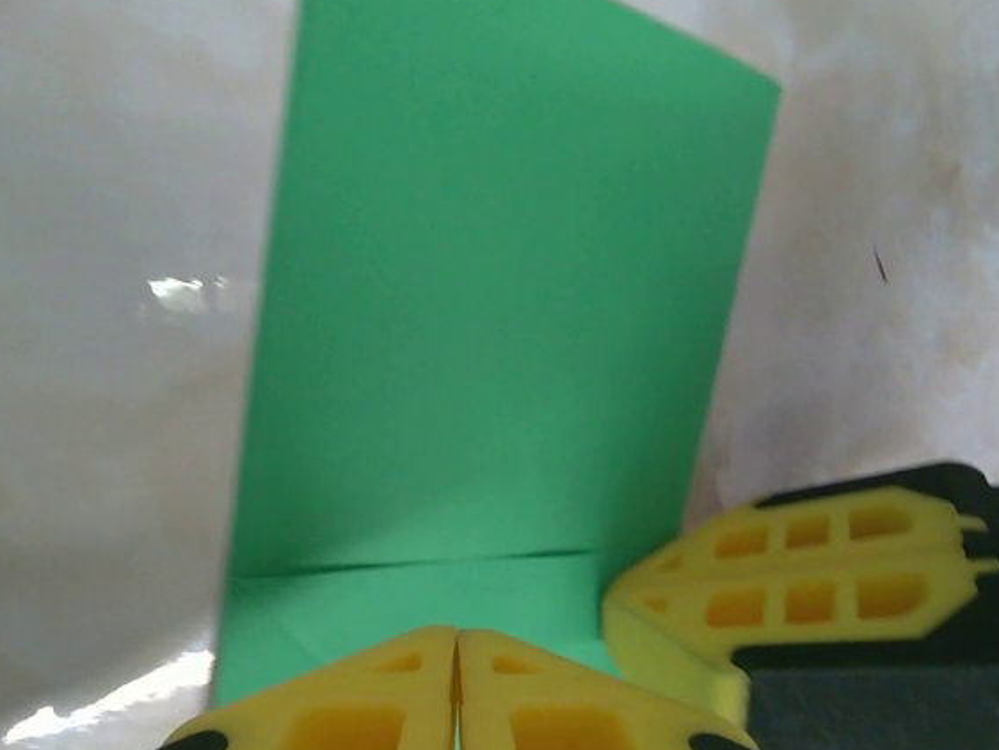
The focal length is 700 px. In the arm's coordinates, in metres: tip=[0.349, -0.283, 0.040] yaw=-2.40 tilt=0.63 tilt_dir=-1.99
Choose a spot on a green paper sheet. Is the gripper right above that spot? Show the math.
Green paper sheet: pixel (523, 164)
Where the gripper would land: (375, 589)
Error right in the image ≈ 0.026 m
Error up in the image ≈ 0.067 m
Image right, in the arm's axes = (cos(yaw), sin(yaw)) = (cos(-2.40), sin(-2.40)) = (-0.737, -0.675)
Image up, in the arm's axes = (-sin(yaw), cos(yaw)) = (0.675, -0.737)
Move = error right × image right + error up × image up = 0.026 × (-0.737, -0.675) + 0.067 × (0.675, -0.737) = (0.026, -0.067) m
Target = tip + move = (0.349, -0.283) + (0.026, -0.067) = (0.375, -0.350) m
Distance to move = √(0.026² + (-0.067)²) = 0.072 m
Lined up (within 0.02 m)? 0.072 ≥ 0.02, so no
